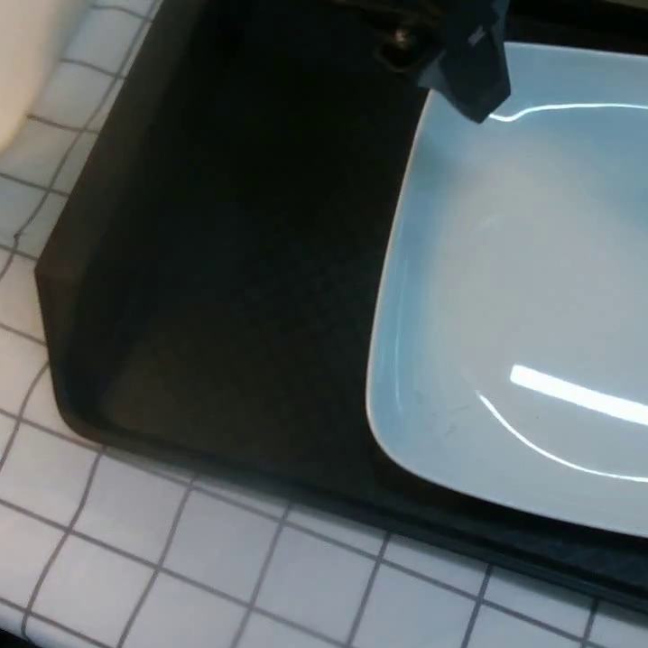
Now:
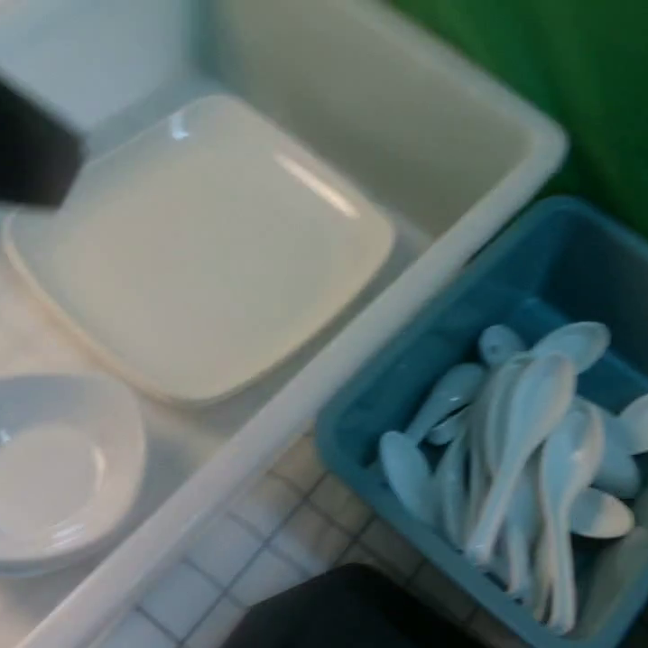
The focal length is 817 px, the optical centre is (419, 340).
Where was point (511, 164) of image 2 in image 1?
out of view
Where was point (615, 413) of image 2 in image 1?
out of view
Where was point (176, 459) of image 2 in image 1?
out of view
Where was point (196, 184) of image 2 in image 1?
out of view
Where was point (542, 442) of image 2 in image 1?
out of view
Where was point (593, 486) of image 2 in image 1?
out of view
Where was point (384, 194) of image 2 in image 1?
out of view
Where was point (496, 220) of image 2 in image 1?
out of view
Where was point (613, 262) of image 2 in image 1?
out of view
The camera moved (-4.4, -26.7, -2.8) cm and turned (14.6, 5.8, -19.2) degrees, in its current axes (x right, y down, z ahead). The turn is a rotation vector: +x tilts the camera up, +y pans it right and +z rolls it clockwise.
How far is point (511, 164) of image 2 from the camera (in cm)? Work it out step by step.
Same point in image 1: out of view, so can't triangulate
Depth by eye ≈ 61.3 cm
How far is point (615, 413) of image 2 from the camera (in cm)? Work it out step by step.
Same point in image 1: out of view, so can't triangulate
Depth by eye ≈ 63.9 cm
